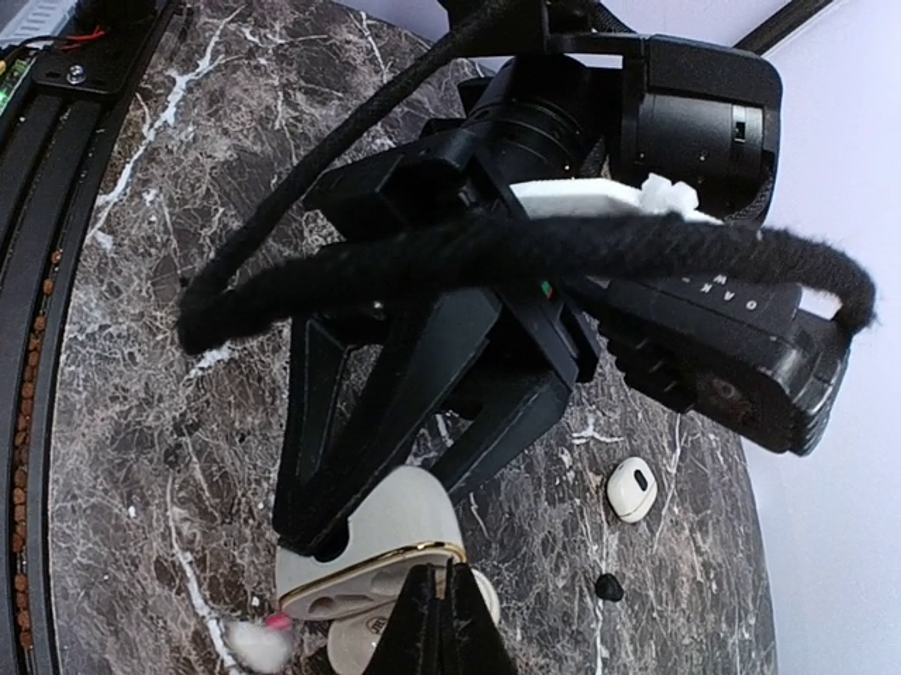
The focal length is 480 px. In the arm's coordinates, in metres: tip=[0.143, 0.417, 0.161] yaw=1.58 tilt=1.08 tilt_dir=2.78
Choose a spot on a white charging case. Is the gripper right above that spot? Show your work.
White charging case: at (404, 526)
Spot straight below the gripper: (262, 575)
Offset right in the picture ≈ -0.005 m (as if seen from straight overhead; perspective puts the point's pixel right of the landing spot)
Offset up in the picture ≈ 0.012 m
Picture right, in the arm's axes = (cos(yaw), sin(yaw)) = (cos(1.58), sin(1.58)) = (-0.009, 1.000)
Picture up, in the arm's axes = (-sin(yaw), cos(yaw)) = (-1.000, -0.009)
Move = offset right × picture right + offset up × picture up = -0.005 × (-0.009, 1.000) + 0.012 × (-1.000, -0.009) = (-0.012, -0.005) m
New position = tip + move = (0.143, 0.417) + (-0.012, -0.005) = (0.131, 0.412) m
Distance to move = √((-0.012)² + (-0.005)²) = 0.013 m
Lined up (within 0.02 m)? 0.013 < 0.02, so yes
